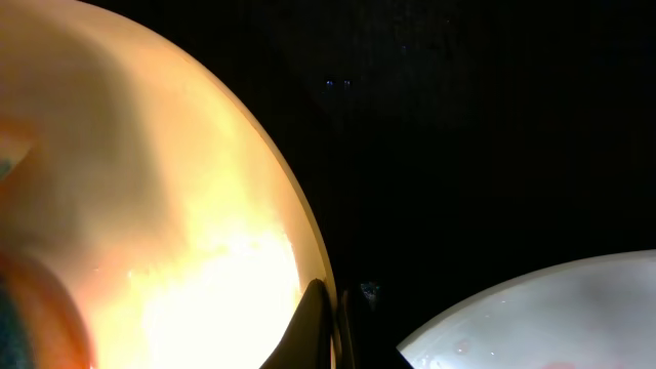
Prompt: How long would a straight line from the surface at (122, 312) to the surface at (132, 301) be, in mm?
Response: 6 mm

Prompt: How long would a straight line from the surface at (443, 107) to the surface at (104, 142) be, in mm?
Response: 108 mm

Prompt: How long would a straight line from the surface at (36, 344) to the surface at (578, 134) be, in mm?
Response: 193 mm

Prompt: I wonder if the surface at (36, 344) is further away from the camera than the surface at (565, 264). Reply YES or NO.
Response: YES

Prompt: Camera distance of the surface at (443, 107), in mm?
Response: 98 mm

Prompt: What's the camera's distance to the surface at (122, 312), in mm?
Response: 114 mm

